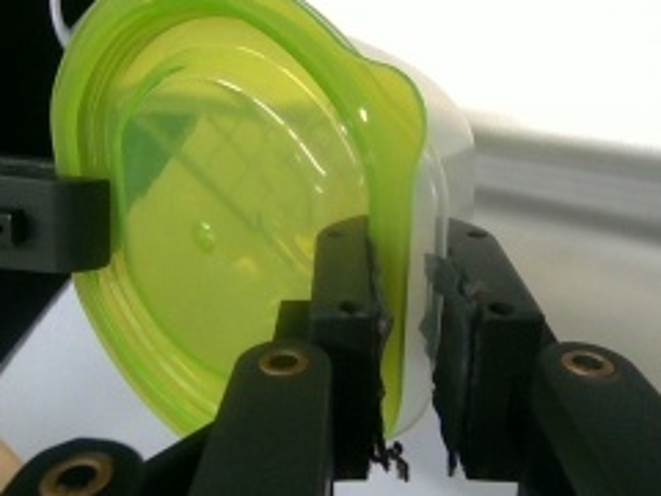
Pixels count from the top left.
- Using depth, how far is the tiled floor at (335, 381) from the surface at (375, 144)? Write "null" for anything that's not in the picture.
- null
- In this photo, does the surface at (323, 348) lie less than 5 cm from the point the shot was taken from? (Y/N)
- N
